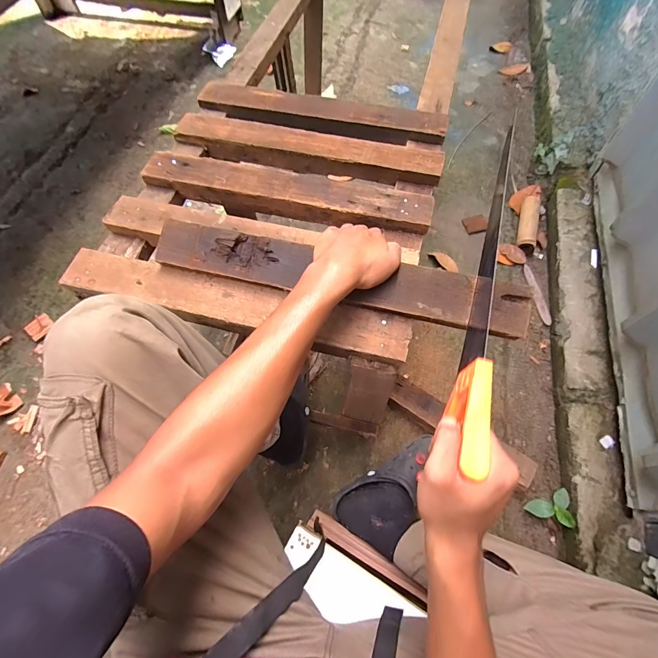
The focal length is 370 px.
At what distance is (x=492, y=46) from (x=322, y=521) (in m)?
1.93

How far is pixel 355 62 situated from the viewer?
149.3 cm

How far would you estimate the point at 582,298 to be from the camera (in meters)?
0.87

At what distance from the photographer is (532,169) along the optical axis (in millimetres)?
1167

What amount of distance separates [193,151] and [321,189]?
0.26 m

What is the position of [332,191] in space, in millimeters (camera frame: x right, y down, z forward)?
(5, -208, 550)

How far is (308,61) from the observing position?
1.16 meters

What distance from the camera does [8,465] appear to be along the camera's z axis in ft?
2.69

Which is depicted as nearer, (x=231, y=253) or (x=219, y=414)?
(x=219, y=414)

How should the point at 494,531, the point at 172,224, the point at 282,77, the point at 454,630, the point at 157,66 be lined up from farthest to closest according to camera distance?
the point at 157,66, the point at 282,77, the point at 494,531, the point at 172,224, the point at 454,630

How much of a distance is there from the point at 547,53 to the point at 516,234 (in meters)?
0.84

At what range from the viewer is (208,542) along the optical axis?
36.7 cm

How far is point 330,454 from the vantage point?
0.79 meters

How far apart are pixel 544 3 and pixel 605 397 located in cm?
165.7

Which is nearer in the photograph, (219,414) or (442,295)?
(219,414)

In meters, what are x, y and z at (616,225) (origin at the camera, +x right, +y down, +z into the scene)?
(0.647, -0.234, 0.814)

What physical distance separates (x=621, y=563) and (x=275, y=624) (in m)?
0.60

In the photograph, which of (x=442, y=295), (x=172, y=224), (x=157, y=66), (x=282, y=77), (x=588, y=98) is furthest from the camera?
(x=157, y=66)

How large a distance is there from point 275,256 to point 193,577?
34.4 centimetres

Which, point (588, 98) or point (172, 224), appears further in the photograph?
point (588, 98)

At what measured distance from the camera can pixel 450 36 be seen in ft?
2.57

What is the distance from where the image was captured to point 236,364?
1.057 feet

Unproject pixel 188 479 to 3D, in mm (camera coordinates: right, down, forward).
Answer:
(-103, 110, 275)
